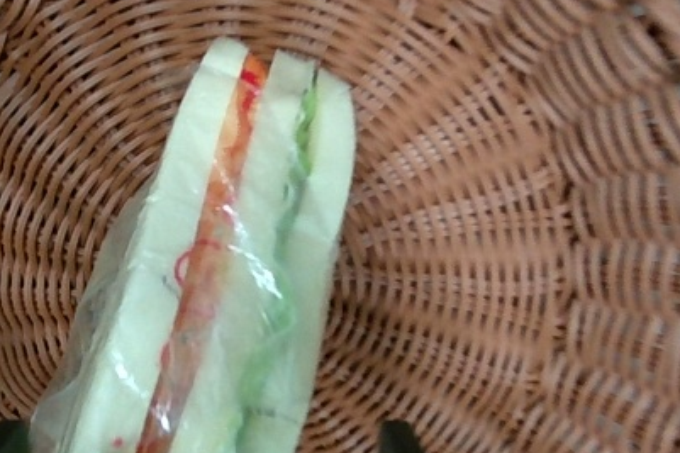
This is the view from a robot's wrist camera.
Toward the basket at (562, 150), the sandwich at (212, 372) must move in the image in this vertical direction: up.
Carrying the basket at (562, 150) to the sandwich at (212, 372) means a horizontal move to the left in the frame.
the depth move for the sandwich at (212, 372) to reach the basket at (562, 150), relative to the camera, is farther
